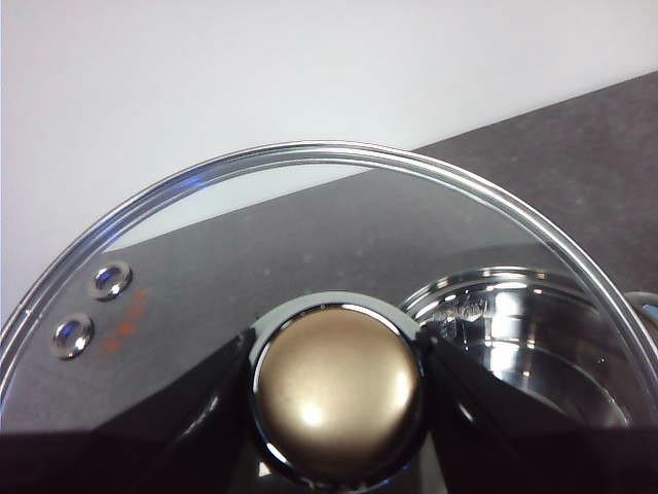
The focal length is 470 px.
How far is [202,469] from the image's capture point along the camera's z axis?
88mm

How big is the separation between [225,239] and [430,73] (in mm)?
440

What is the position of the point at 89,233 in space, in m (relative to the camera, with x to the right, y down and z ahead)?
(-0.096, -0.006, 0.182)

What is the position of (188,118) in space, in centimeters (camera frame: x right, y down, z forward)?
(-22.5, -19.6, 71.2)

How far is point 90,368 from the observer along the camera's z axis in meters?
0.630

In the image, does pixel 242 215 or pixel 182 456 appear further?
pixel 242 215

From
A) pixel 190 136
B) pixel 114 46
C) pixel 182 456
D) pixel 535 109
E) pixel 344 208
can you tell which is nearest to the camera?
pixel 182 456

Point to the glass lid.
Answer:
(329, 310)

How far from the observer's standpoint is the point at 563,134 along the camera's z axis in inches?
33.03

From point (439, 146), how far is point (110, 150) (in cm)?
57.0

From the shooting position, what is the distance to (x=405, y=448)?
0.317 feet

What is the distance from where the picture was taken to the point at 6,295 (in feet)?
2.602

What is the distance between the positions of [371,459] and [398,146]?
0.782 meters

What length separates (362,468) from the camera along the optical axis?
0.094 m

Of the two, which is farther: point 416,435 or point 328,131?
point 328,131

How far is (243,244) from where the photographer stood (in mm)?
775

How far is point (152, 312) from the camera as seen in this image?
69.2 centimetres

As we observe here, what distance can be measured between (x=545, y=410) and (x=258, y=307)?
1.921 ft
